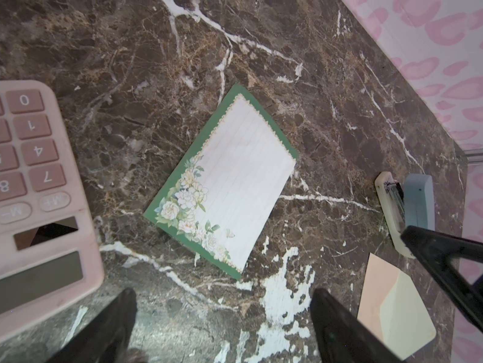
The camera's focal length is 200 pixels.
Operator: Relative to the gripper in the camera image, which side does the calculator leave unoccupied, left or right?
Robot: right
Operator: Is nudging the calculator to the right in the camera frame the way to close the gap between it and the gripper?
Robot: yes
